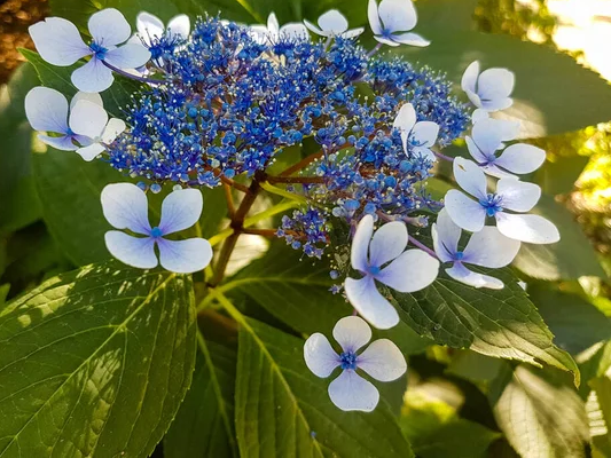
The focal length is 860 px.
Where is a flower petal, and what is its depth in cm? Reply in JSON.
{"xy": [527, 228], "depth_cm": 25.7}
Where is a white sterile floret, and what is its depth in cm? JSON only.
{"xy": [100, 48], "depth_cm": 28.2}
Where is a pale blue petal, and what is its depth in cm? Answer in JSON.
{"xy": [59, 41], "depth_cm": 28.0}
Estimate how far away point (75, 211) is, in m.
0.39
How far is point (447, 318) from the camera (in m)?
0.27
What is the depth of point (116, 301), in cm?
33.1
